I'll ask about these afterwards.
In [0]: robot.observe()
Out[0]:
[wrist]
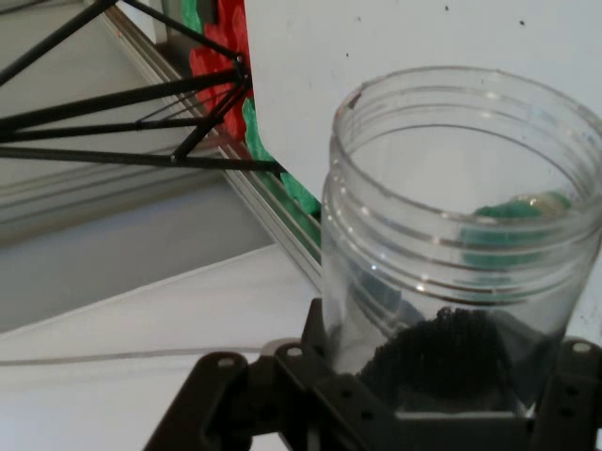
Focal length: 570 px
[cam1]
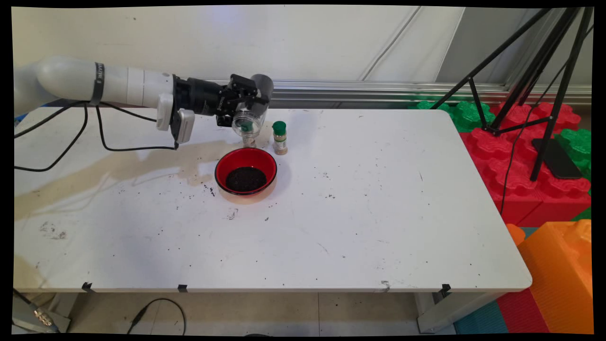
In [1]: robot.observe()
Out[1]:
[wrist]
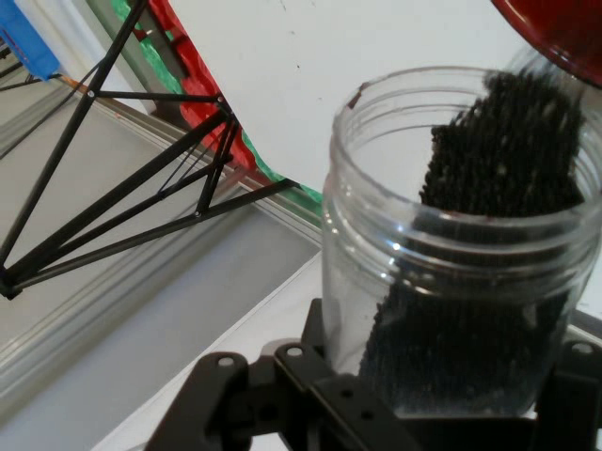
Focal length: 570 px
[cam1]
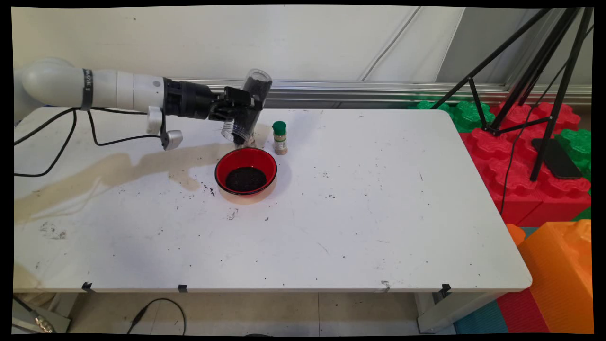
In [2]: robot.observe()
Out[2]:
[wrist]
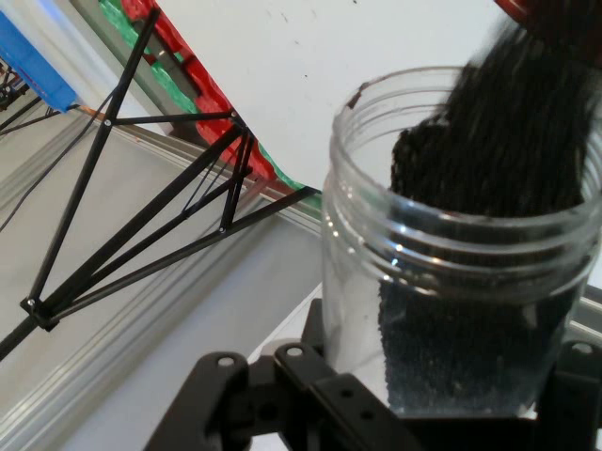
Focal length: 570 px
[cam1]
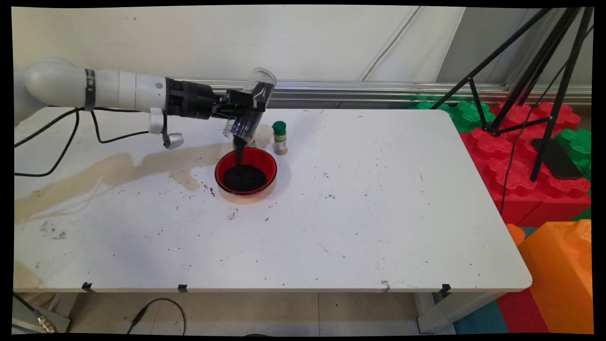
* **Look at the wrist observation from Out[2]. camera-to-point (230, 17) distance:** 584 mm
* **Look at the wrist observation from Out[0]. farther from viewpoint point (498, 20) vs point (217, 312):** Point (217, 312)
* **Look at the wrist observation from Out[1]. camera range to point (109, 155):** 1906 mm
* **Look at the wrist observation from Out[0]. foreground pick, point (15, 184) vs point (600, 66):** Point (600, 66)
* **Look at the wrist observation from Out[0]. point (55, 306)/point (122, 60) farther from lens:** Point (122, 60)
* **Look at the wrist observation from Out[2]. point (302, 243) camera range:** 1088 mm
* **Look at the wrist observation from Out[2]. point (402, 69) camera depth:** 417 mm
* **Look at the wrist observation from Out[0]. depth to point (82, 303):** 879 mm
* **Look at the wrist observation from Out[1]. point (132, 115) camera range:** 1892 mm
